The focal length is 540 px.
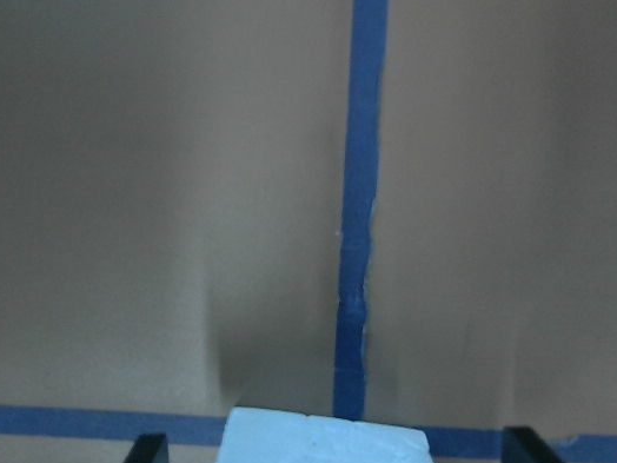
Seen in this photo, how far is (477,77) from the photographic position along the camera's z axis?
0.16m

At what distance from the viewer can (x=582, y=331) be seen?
16.6cm

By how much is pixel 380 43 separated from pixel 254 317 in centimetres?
9.0

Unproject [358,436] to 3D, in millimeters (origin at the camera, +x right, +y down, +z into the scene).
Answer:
(15, 60, 160)

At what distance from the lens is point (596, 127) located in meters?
0.16

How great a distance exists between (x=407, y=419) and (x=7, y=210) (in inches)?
5.57

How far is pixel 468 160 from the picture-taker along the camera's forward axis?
162 millimetres

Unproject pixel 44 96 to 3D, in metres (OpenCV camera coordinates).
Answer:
(-0.080, -0.041, 0.164)

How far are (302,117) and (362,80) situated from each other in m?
0.02

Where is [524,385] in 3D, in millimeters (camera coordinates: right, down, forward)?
(67, 48, 168)

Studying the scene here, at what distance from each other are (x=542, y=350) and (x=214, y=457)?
0.11 meters

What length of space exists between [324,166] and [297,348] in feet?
0.19

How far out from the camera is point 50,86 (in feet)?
0.54

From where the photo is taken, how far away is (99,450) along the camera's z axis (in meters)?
0.17

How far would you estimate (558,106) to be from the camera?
6.30 inches

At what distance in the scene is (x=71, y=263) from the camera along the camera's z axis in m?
0.17

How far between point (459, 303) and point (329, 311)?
0.04m

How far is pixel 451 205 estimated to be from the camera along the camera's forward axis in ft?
0.54
